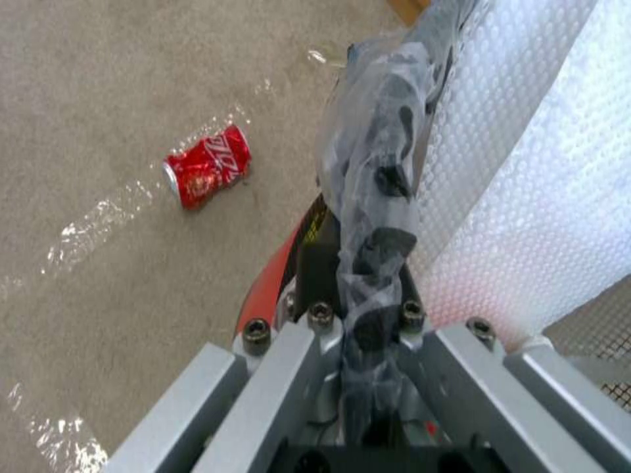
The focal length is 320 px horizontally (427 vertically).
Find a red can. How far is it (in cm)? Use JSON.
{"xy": [206, 165], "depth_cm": 48.1}
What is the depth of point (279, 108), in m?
0.598
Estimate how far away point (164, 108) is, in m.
0.530
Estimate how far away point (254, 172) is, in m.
0.543
